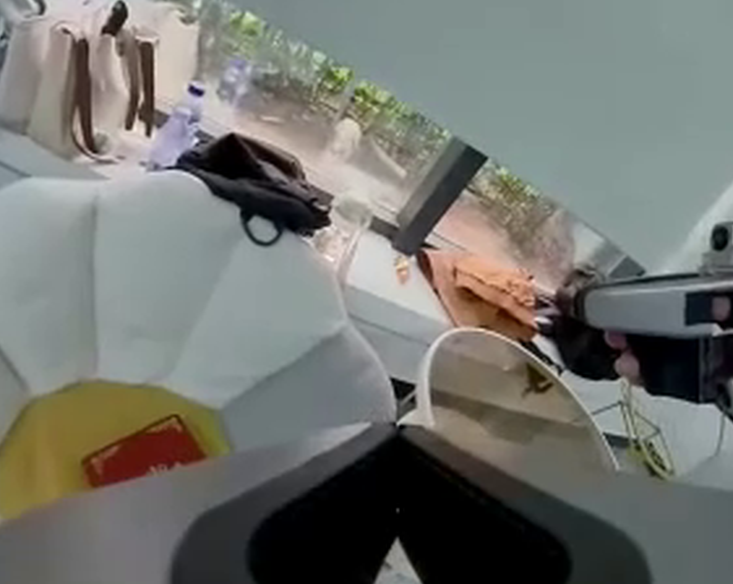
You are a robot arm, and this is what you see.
nearer the camera? the spot at pixel x=525, y=58 or the spot at pixel x=543, y=136
Return JSON.
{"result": "spot at pixel x=525, y=58"}
nearer the camera? the spot at pixel x=658, y=189 or the spot at pixel x=478, y=189
Return JSON.
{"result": "spot at pixel x=658, y=189"}
nearer the camera? the spot at pixel x=551, y=196 or the spot at pixel x=215, y=314
Return JSON.
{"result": "spot at pixel x=215, y=314"}
Estimate depth: the spot at pixel x=705, y=189. Report lengths in cm. Return JSON.
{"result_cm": 104.9}
